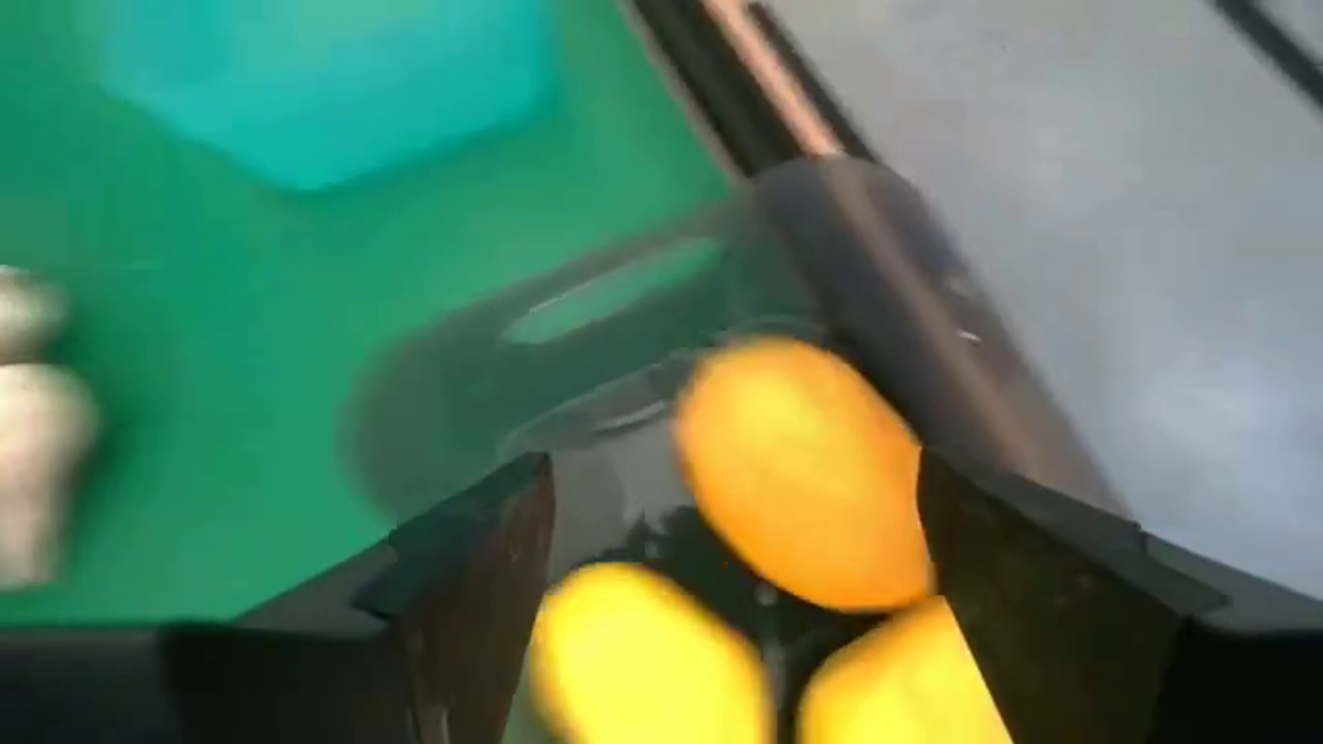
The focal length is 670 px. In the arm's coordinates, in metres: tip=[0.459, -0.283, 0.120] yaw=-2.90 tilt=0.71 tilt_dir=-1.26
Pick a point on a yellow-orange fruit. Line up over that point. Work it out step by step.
Yellow-orange fruit: at (803, 474)
Going straight down, the gripper lands at: (712, 548)
Gap right in the image ≈ 0.024 m
Gap up in the image ≈ 0.015 m
Image right, in the arm's axes = (cos(yaw), sin(yaw)) = (cos(-2.90), sin(-2.90)) = (-0.971, -0.239)
Image up, in the arm's axes = (-sin(yaw), cos(yaw)) = (0.239, -0.971)
Move = gap right × image right + gap up × image up = 0.024 × (-0.971, -0.239) + 0.015 × (0.239, -0.971) = (-0.020, -0.020) m
Goal = tip + move = (0.459, -0.283) + (-0.020, -0.020) = (0.439, -0.303) m
Length of the move = √((-0.020)² + (-0.020)²) = 0.028 m
Lined up before moving (within 0.02 m)? 0.028 ≥ 0.02, so no
